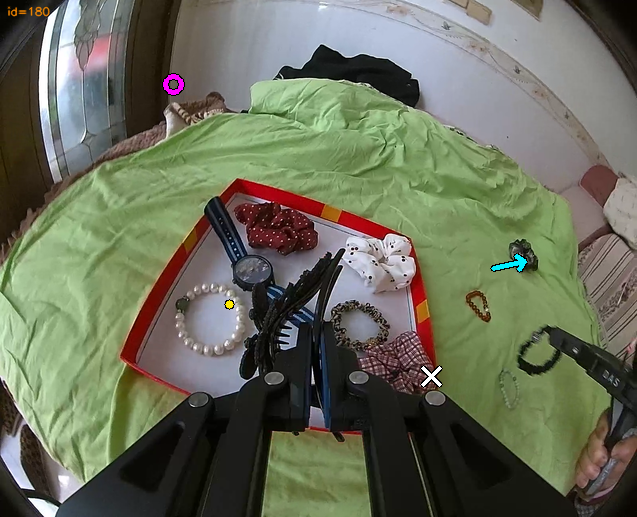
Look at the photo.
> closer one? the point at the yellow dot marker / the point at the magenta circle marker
The point at the yellow dot marker
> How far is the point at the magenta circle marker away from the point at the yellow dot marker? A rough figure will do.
About 1082 mm
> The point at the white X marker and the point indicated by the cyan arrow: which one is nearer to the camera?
The point at the white X marker
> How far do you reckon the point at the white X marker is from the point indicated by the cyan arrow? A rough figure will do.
About 499 mm
